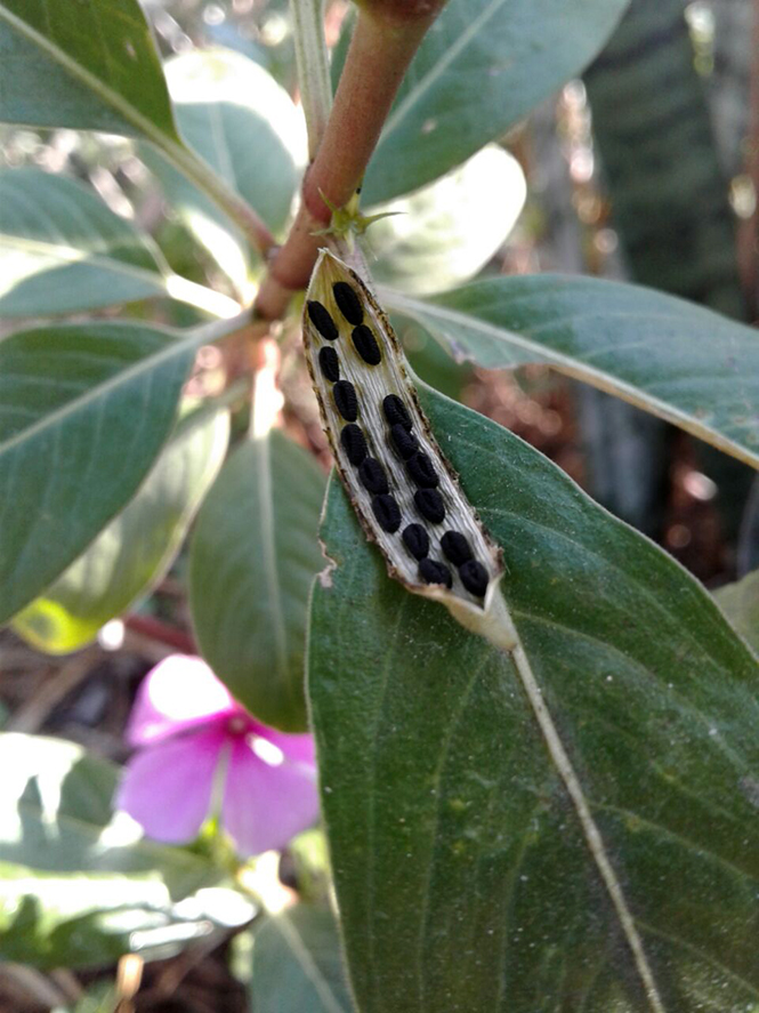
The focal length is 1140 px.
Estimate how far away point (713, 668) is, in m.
0.118
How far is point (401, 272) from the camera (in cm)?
21.6
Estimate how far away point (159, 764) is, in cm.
18.8
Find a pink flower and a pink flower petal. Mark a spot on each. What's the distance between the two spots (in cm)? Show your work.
Pink flower: at (212, 764), depth ≈ 18.9 cm
Pink flower petal: at (171, 785), depth ≈ 18.7 cm
Gap across the image ≈ 0.7 cm
Depth gap = 18.9 - 18.7 = 0.2 cm
Total distance = sqrt(gap across the image^2 + depth gap^2) = sqrt(0.7^2 + 0.2^2) = 0.7 cm
